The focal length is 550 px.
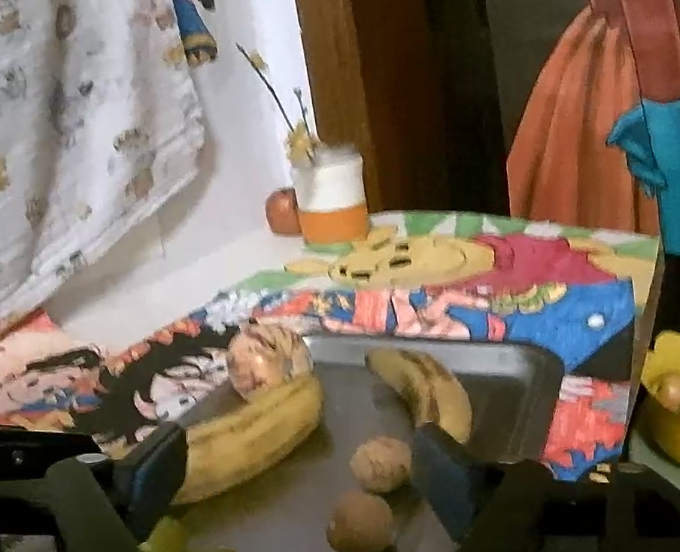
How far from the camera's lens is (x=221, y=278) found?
1.987ft

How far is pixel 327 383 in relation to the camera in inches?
14.41

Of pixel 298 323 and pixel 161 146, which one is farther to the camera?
pixel 161 146

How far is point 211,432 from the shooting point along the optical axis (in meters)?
0.270

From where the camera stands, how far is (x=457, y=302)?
1.350 ft

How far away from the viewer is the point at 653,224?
0.736 m

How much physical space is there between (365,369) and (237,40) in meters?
0.518

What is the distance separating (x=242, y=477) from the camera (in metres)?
0.273

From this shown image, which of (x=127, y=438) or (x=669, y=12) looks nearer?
(x=127, y=438)

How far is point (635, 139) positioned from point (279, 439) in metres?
0.680

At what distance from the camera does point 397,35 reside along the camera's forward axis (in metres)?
0.742

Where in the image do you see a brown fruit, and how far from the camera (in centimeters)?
[359, 523], 21.2 centimeters

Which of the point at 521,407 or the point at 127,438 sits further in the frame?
the point at 127,438

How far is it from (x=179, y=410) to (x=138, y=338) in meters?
0.143

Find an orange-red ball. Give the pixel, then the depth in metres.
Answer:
(283, 211), 0.712 metres

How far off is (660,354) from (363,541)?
0.592m

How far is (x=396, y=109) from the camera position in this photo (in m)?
0.751

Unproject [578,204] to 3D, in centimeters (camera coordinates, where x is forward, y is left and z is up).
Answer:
(79.7, -36.2, 10.9)

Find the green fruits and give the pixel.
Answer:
(166, 537)

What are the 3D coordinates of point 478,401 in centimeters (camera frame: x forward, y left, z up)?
(31.7, -8.1, -7.2)

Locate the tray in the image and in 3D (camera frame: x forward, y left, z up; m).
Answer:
(512, 375), at (0.334, -0.107, -0.061)
